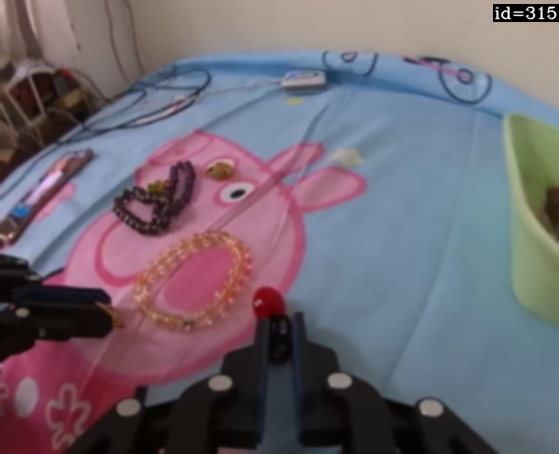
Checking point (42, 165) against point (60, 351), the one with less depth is point (60, 351).
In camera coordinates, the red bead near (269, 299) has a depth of 5.1 inches.
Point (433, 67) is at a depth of 11.4 inches.
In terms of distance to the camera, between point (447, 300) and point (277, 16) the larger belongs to point (277, 16).
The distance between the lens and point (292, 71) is 16.1 inches.
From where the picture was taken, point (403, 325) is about 4.6 inches away.
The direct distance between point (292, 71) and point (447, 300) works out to 15.7 inches.
